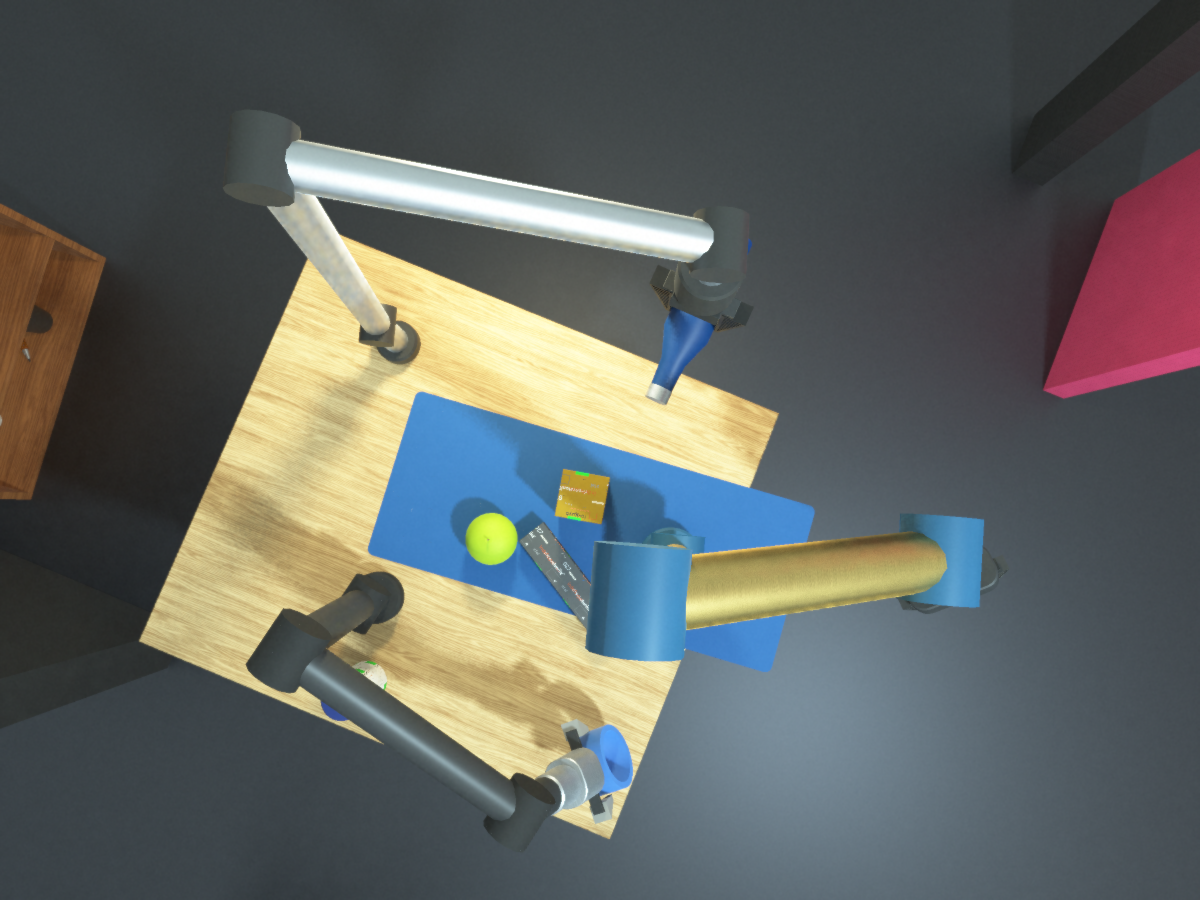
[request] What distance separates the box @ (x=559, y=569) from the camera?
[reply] Around 1.42 meters.
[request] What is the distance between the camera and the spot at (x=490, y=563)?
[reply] 1.41 meters, roughly.
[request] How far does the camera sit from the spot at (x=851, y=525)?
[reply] It's 2.25 meters away.
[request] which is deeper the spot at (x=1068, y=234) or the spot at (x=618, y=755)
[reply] The spot at (x=1068, y=234), I'd say.
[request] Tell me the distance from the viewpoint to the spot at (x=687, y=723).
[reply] About 2.21 meters from the camera.
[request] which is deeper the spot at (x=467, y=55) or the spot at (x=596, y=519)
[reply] The spot at (x=467, y=55) is deeper.
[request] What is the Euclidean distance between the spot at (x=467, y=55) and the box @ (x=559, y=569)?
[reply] About 1.54 meters.
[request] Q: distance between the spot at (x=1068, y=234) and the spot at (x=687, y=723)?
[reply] 1.58 meters or so.
